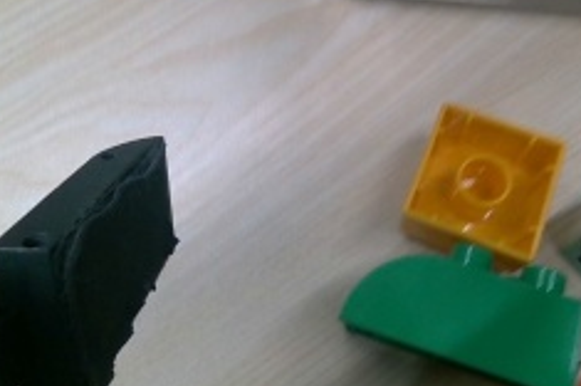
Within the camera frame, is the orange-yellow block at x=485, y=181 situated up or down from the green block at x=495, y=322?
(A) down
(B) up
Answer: (B)
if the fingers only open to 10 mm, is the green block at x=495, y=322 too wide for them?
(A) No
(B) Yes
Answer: (B)
